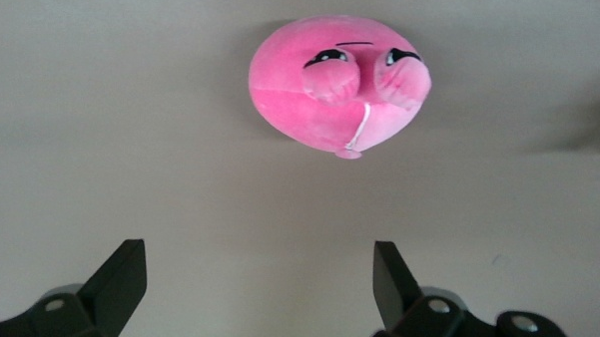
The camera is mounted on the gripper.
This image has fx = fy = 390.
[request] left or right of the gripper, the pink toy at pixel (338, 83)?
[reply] It's right for the pink toy at pixel (338, 83).
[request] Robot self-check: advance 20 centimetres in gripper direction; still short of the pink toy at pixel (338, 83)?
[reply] No.
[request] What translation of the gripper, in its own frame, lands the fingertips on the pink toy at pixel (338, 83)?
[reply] Move 5.3 centimetres right, 7.7 centimetres up and 14.4 centimetres forward.
